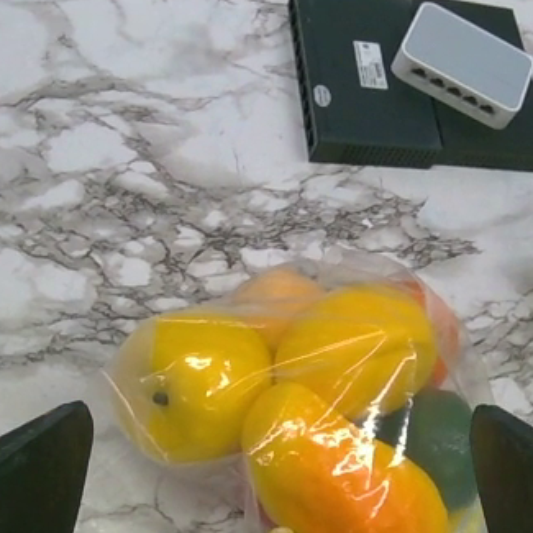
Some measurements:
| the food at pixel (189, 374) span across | 6 cm |
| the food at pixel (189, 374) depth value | 28 cm |
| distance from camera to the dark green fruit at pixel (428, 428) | 32 cm |
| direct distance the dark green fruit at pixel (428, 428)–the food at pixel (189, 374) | 12 cm |
